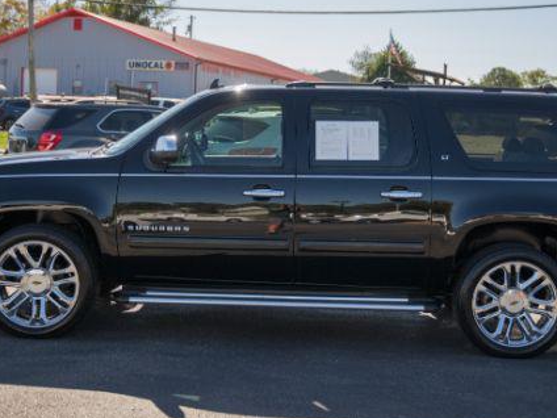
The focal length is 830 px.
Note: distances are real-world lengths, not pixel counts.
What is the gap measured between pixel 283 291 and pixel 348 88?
5.06 feet

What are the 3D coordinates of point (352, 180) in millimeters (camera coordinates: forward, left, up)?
(5748, -519, 197)

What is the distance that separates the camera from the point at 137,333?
20.4 feet

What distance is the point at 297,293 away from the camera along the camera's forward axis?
19.2 ft

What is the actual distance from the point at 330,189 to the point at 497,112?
1.35m

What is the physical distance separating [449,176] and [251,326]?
6.49 feet

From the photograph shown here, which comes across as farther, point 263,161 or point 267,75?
point 267,75

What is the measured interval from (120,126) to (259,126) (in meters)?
7.27

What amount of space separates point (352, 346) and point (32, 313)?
91.1 inches

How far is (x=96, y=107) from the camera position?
42.2ft

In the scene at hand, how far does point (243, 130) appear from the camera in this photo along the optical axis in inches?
238

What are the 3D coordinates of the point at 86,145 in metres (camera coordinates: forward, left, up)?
(12.62, 2.92, 0.97)

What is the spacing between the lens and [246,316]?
687cm

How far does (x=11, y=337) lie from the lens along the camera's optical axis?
598 cm

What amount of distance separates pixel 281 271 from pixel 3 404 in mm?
2058

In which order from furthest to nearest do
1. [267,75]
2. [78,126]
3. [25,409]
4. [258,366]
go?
[267,75]
[78,126]
[258,366]
[25,409]

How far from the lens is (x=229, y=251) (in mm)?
5805

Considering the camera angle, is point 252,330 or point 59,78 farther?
point 59,78

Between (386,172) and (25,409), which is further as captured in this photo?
(386,172)

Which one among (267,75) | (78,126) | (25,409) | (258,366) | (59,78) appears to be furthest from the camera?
(267,75)

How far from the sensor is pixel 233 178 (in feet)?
19.1

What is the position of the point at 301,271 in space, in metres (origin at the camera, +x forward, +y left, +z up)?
(5.83, -0.16, -0.44)

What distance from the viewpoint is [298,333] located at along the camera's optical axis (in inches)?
251
